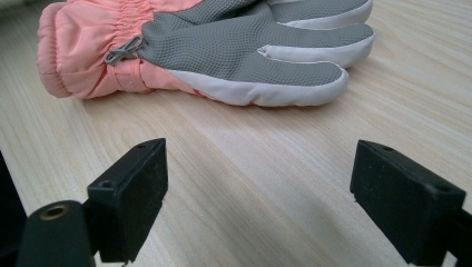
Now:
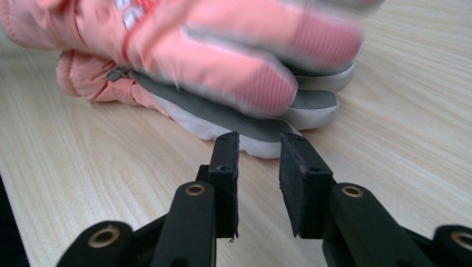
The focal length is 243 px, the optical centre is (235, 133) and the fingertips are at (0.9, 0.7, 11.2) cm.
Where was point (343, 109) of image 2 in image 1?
[361, 69]
